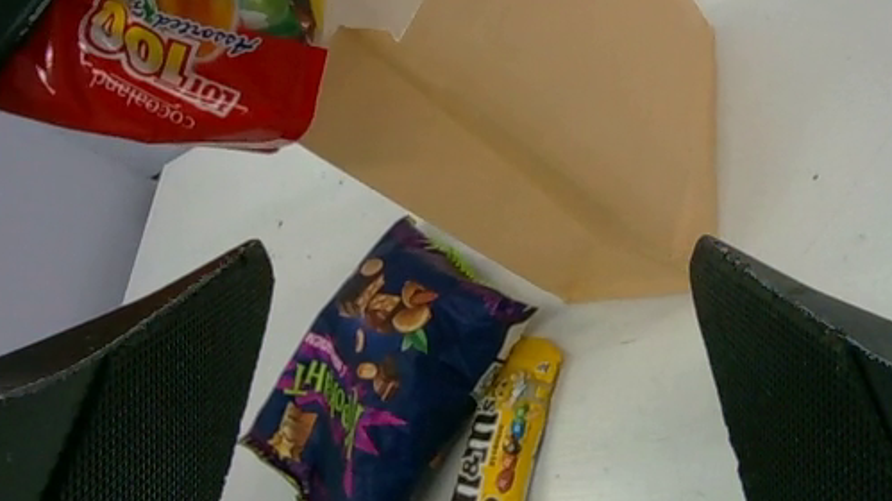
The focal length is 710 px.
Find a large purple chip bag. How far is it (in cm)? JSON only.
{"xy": [376, 389], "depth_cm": 46.2}
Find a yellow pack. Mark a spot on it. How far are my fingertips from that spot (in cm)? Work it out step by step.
Where the fingertips would meet: pixel (481, 242), depth ≈ 14.9 cm
Yellow pack: pixel (512, 416), depth ≈ 45.4 cm
Forward = object depth − fingertip depth = 45.4 − 14.9 = 30.5 cm
Right of the fingertips ≈ 1.7 cm
Down from the fingertips ≈ 14.9 cm
Distance = √(forward² + right² + down²) = √(30.5² + 1.7² + 14.9²) = 34.0 cm
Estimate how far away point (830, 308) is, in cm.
10.3
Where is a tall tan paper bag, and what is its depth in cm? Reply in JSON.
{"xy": [535, 118], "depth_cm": 32.0}
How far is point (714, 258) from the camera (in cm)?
13.8
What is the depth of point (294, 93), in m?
0.280
